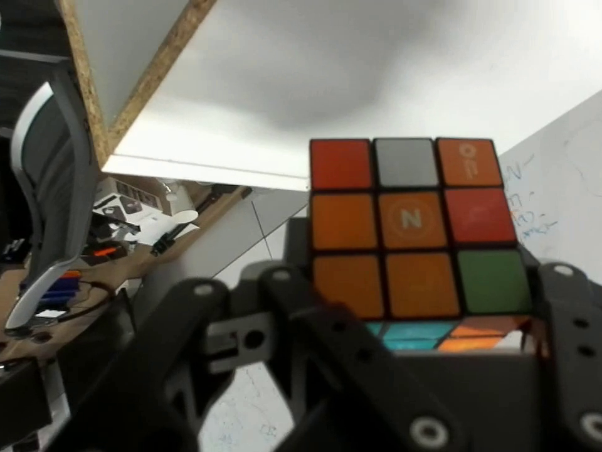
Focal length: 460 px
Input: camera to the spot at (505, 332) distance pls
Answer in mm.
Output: It's about 133 mm away.
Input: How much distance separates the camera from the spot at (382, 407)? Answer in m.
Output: Maybe 0.070 m.
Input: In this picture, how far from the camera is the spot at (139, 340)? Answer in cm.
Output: Maybe 9.5 cm.
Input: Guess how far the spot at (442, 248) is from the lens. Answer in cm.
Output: Close to 13.6 cm.
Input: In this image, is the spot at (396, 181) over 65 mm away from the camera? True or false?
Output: True
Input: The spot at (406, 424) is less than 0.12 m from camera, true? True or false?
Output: True
